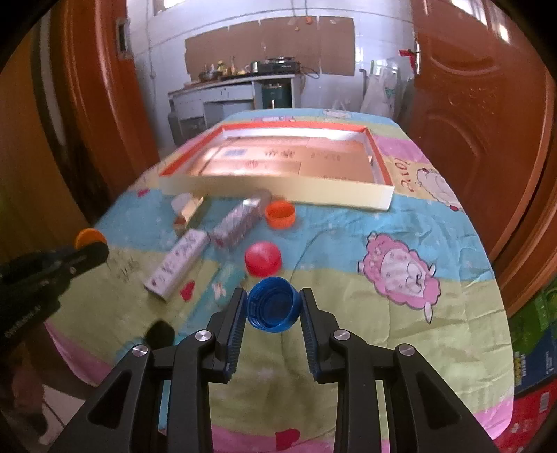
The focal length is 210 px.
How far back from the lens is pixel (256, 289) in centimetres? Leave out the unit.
11.6
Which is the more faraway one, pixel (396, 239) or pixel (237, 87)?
pixel (237, 87)
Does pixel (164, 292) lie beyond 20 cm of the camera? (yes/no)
no
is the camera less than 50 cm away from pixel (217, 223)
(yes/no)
yes
